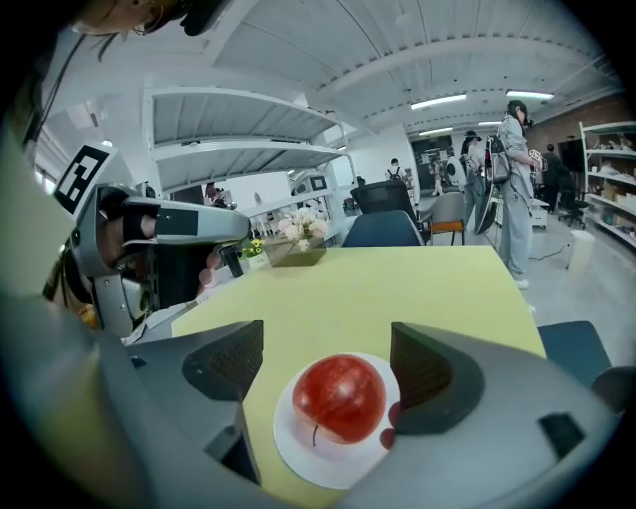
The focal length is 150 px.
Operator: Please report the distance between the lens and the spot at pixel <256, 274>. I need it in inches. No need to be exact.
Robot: 23 in.
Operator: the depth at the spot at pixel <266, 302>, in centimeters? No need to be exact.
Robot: 37 cm.
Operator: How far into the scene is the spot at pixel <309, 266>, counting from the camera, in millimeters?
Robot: 510 mm.
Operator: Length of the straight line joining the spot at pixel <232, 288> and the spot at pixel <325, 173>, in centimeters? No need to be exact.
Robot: 209 cm.
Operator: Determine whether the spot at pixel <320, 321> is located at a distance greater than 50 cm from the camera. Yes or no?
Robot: No.
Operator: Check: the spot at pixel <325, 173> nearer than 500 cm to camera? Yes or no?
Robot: Yes.
